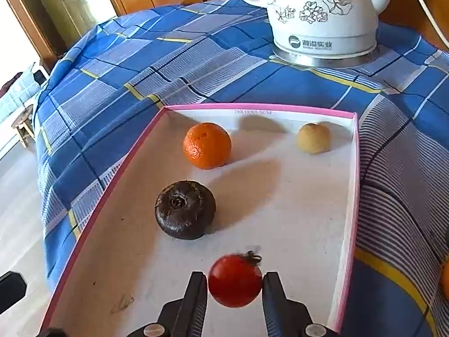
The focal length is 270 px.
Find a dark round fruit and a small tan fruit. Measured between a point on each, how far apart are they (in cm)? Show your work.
Dark round fruit: at (185, 207), depth ≈ 18.4 cm
Small tan fruit: at (313, 138), depth ≈ 19.8 cm
Gap across the image ≈ 11.0 cm
Depth gap = 19.8 − 18.4 = 1.4 cm
Total distance = √(gap across the image² + depth gap²) = √(11.0² + 1.4²) = 11.1 cm
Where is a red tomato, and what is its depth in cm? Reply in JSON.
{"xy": [233, 276], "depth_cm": 11.6}
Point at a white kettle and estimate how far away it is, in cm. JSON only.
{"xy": [323, 1], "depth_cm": 21.7}
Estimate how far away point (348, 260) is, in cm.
13.4
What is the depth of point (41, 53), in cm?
164.1
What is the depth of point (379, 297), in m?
0.128
